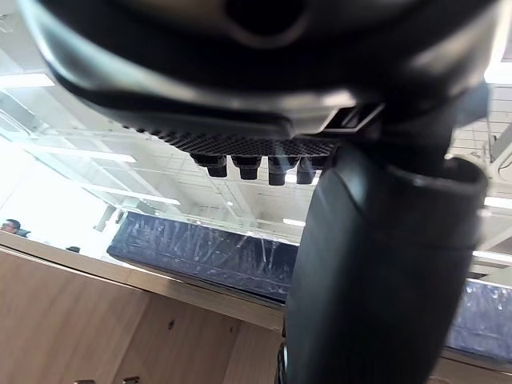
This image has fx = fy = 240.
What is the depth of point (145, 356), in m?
0.256
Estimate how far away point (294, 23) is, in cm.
3.8
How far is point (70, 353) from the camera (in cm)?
19.1
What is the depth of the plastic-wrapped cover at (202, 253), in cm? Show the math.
Actual size: about 3.4 cm
Endpoints: (196, 276), (209, 228)
Size in pixels = sqrt((209 - 196)^2 + (276 - 228)^2) = 50 px
Distance from the camera = focal length * actual size / size in pixels = 240 * 3.4 / 50 = 16.3 cm
